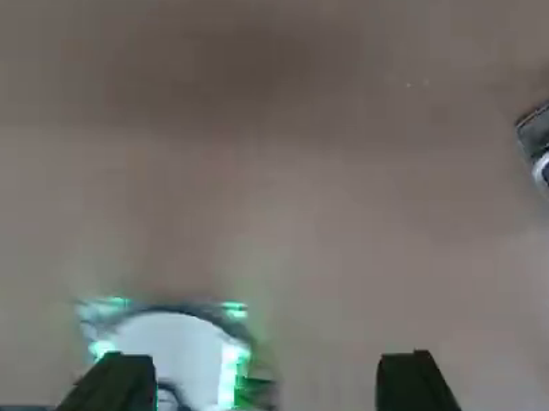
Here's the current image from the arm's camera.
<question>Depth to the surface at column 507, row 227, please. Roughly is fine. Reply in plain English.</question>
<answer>The picture puts the surface at column 507, row 227 at a depth of 53 centimetres.</answer>
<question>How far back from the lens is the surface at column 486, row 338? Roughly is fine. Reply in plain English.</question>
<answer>The range from the camera to the surface at column 486, row 338 is 67 centimetres.</answer>
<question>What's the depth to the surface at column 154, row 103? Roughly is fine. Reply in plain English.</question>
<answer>The surface at column 154, row 103 is at a depth of 44 centimetres.</answer>
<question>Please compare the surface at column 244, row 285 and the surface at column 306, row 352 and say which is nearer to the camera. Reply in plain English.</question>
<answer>Measured from the camera, the closer of the surface at column 244, row 285 and the surface at column 306, row 352 is the surface at column 244, row 285.</answer>
